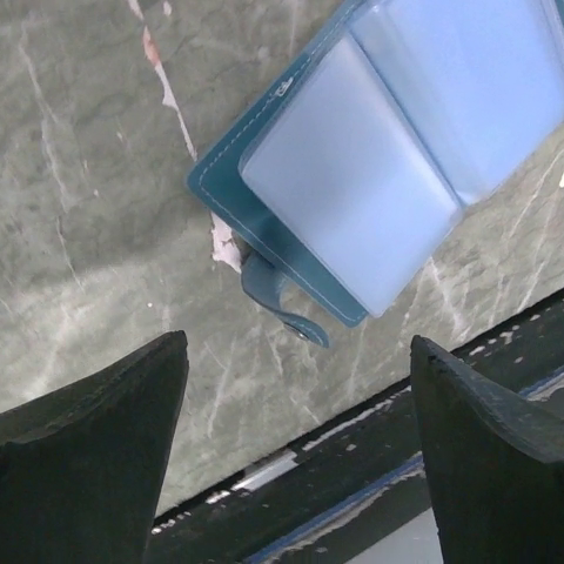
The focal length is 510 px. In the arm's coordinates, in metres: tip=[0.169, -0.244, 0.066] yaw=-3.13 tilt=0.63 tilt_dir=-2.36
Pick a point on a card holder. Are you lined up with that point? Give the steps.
Card holder: at (401, 118)
Going straight down, the gripper lands at: (244, 283)
Error right in the image ~ 0.064 m
Error up in the image ~ 0.054 m
Image right, in the arm's axes = (cos(yaw), sin(yaw)) = (cos(-3.13), sin(-3.13)) = (-1.000, -0.012)
Image up, in the arm's axes = (-sin(yaw), cos(yaw)) = (0.012, -1.000)
Move = error right * image right + error up * image up = 0.064 * (-1.000, -0.012) + 0.054 * (0.012, -1.000) = (-0.063, -0.055) m
Goal = tip + move = (0.169, -0.244) + (-0.063, -0.055) = (0.106, -0.299) m
Length of the move = sqrt((-0.063)**2 + (-0.055)**2) = 0.084 m
Lined up (within 0.02 m)? 0.084 >= 0.02, so no
